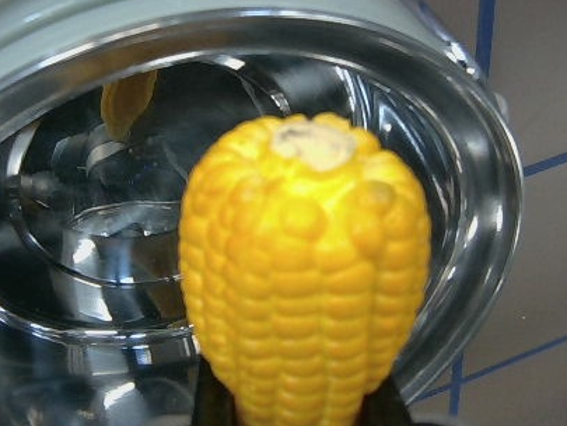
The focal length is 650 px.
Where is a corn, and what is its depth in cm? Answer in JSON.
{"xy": [307, 220], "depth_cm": 10.8}
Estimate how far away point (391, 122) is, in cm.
23.6
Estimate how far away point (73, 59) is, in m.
0.15
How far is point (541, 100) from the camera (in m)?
0.40
